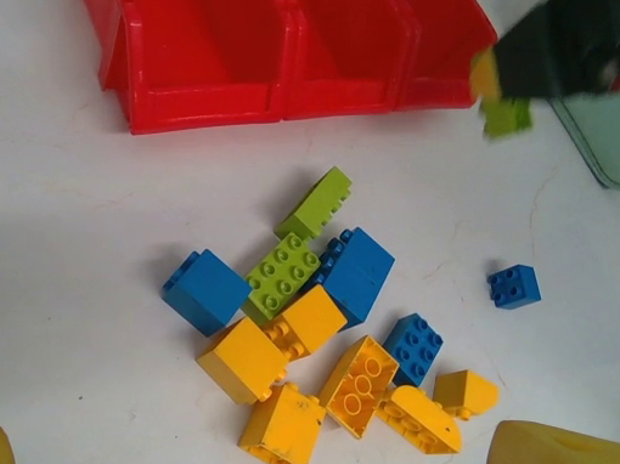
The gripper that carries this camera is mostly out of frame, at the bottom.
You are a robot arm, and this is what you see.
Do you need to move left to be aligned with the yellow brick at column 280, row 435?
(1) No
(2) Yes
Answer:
(1)
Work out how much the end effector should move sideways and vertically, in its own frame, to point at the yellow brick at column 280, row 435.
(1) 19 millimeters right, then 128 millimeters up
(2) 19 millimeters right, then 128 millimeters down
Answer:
(2)
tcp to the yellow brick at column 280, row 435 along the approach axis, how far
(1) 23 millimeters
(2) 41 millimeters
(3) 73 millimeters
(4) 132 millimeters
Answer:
(4)
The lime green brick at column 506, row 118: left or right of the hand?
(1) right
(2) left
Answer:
(1)
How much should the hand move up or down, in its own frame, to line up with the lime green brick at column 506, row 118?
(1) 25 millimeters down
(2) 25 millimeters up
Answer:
(2)
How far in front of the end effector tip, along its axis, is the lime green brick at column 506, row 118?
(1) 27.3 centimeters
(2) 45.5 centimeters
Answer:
(1)
